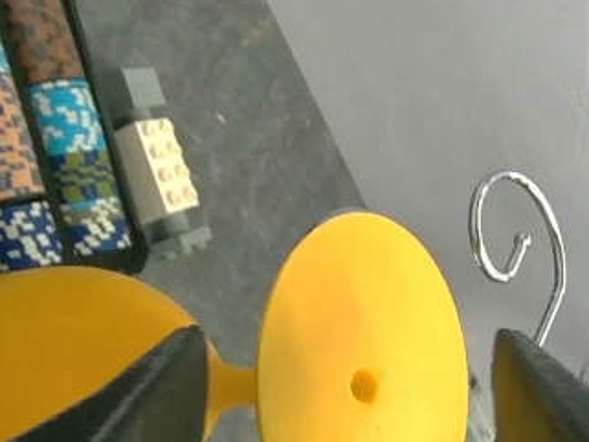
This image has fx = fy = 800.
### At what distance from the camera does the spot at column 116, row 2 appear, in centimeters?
62.9 cm.

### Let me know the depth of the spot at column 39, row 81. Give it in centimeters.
47.7 cm.

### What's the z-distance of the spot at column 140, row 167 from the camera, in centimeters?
53.5 cm.

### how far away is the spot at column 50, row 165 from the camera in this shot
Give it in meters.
0.477 m.

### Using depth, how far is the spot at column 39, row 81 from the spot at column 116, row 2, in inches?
6.9 in.

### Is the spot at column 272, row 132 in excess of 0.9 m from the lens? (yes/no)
No.

